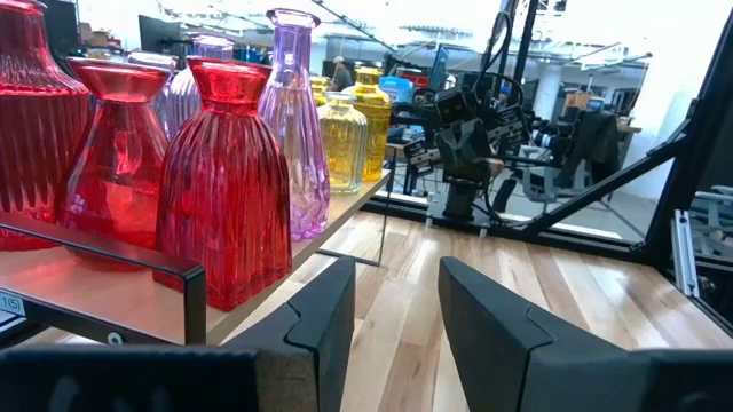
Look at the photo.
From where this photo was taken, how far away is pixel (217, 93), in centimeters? Approx. 16.4 cm
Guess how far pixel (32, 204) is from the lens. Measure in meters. Approx. 0.189 m
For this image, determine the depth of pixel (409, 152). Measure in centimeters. Approx. 59.2 cm
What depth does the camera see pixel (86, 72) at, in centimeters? Approx. 16.5 cm
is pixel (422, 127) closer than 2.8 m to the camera Yep
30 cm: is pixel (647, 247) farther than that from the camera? Yep
